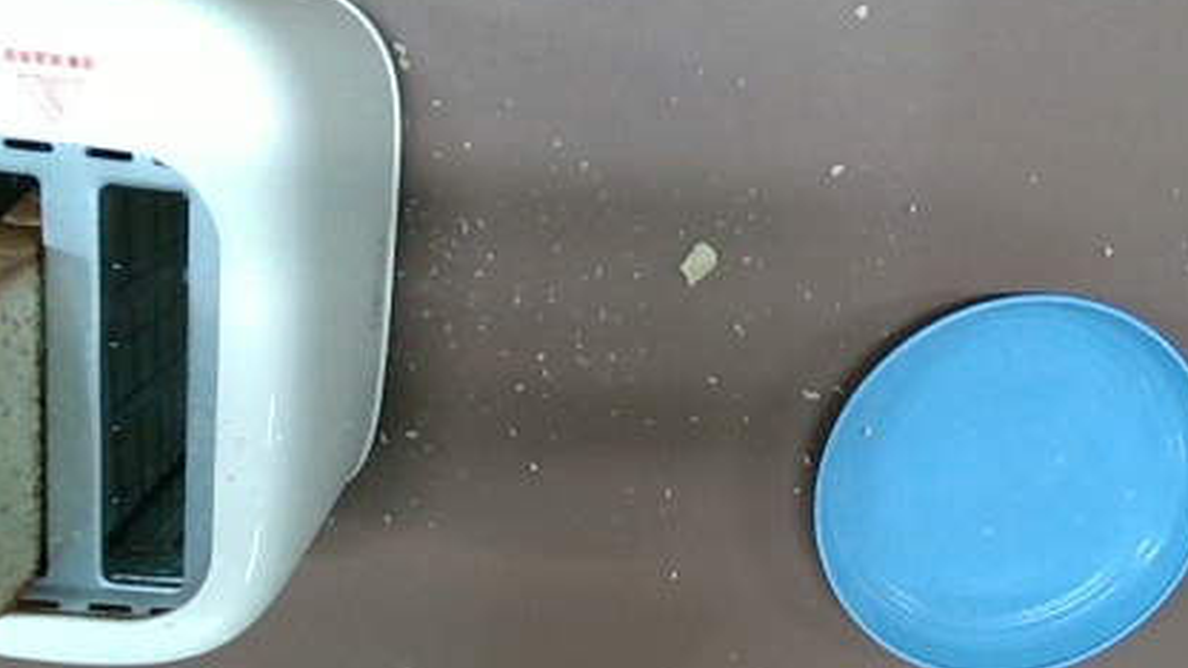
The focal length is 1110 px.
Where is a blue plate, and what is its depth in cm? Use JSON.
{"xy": [1018, 475], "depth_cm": 54.1}
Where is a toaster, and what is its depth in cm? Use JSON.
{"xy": [192, 104], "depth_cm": 31.1}
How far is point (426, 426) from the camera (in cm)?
51.1
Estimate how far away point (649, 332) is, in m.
0.51
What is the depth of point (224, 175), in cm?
31.7
